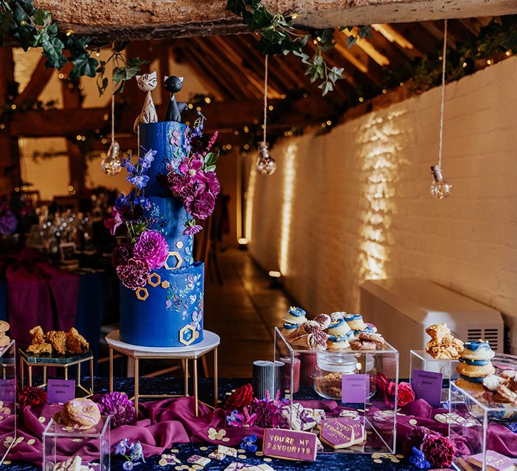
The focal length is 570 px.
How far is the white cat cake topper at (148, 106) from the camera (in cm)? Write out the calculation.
Endpoints: (137, 75), (137, 131)
True size ≈ 17.6 cm
Apparent size = 131 - 75 = 56 px
Distance from the camera = focal length * true size / apparent size = 570 * 17.6 / 56 = 179.1 cm
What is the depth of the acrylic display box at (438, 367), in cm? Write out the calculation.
Endpoints: (411, 350), (445, 400)
True size ≈ 20.7 cm
Apparent size = sqrt((445 - 411)^2 + (400 - 350)^2) = 60 px
Distance from the camera = focal length * true size / apparent size = 570 * 20.7 / 60 = 196.7 cm
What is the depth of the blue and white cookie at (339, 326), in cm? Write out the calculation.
Endpoints: (326, 330), (351, 330)
True size ≈ 7.2 cm
Apparent size = 351 - 326 = 25 px
Distance from the camera = focal length * true size / apparent size = 570 * 7.2 / 25 = 164.2 cm
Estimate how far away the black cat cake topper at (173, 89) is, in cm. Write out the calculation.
Endpoints: (175, 75), (176, 122)
True size ≈ 14.3 cm
Apparent size = sqrt((176 - 175)^2 + (122 - 75)^2) = 47 px
Distance from the camera = focal length * true size / apparent size = 570 * 14.3 / 47 = 173.4 cm
